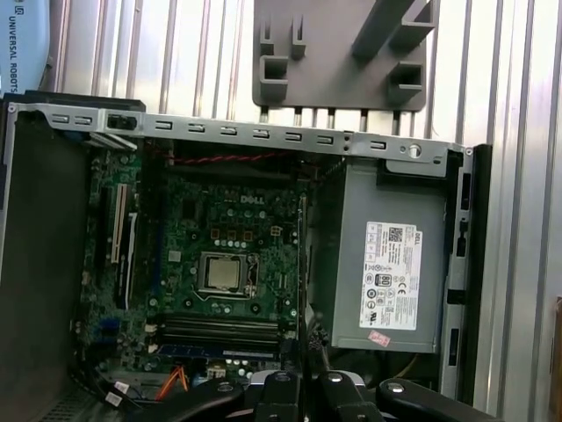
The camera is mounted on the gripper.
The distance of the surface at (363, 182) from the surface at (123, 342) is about 304 mm.
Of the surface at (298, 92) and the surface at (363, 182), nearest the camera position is the surface at (363, 182).
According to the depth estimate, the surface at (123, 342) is 372 mm from the camera.
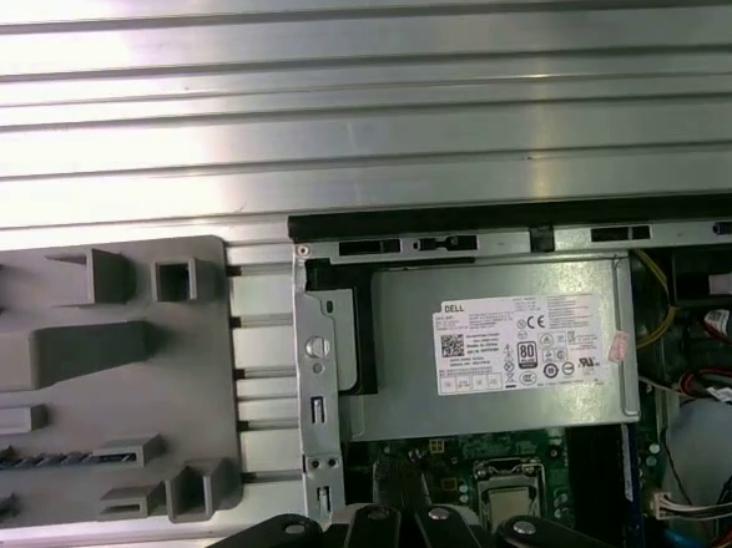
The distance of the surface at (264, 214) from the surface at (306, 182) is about 40 mm.
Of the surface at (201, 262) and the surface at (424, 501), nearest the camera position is the surface at (424, 501).
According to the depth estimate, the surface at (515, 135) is 389 mm from the camera.
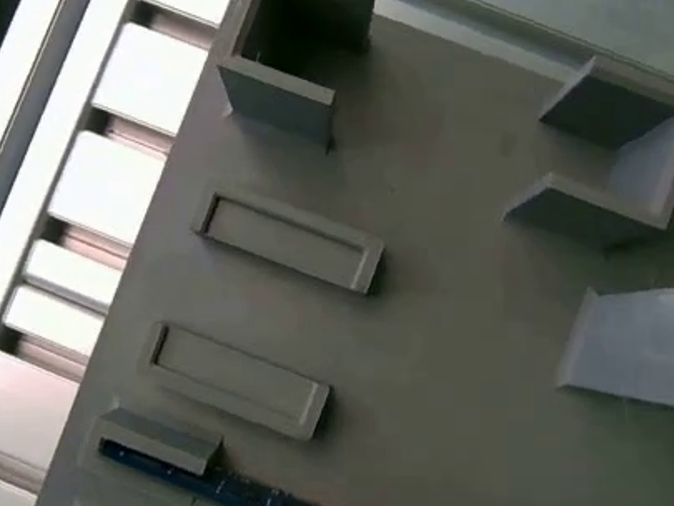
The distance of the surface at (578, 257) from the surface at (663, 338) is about 56 mm.
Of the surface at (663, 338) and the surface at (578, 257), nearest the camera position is the surface at (663, 338).
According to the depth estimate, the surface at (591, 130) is 212 mm from the camera.
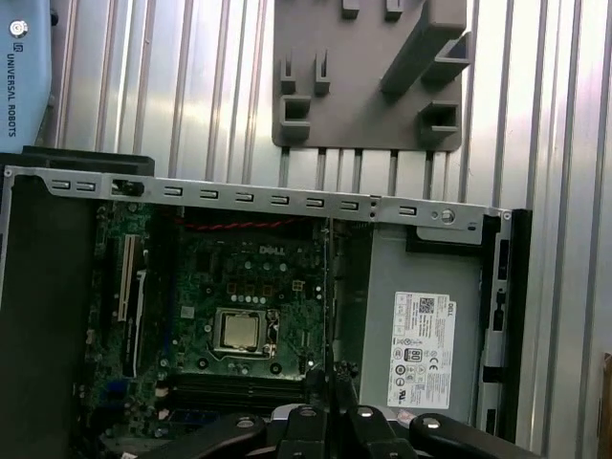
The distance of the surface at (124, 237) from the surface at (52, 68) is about 198 mm.
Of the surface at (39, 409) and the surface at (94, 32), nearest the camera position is the surface at (39, 409).
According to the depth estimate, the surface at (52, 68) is 395 mm from the camera.
